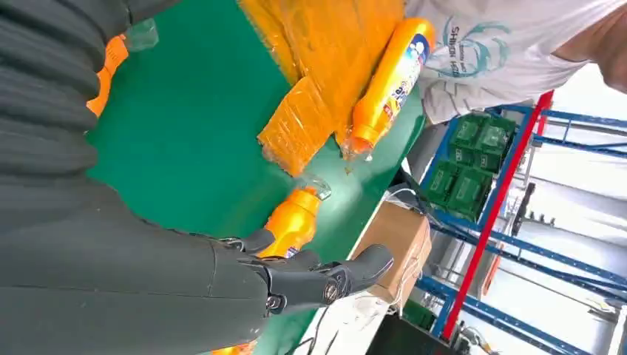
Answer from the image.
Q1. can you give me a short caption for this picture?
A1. a black robot hand reaches for an orange bottle on a green table while a person in a white t-shirt stands nearby.

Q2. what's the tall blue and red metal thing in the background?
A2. a storage rack

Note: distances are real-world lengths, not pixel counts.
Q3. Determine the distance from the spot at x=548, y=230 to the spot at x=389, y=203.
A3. 5.27 m.

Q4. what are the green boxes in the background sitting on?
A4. the metal shelving

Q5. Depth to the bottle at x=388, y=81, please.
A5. 0.56 m.

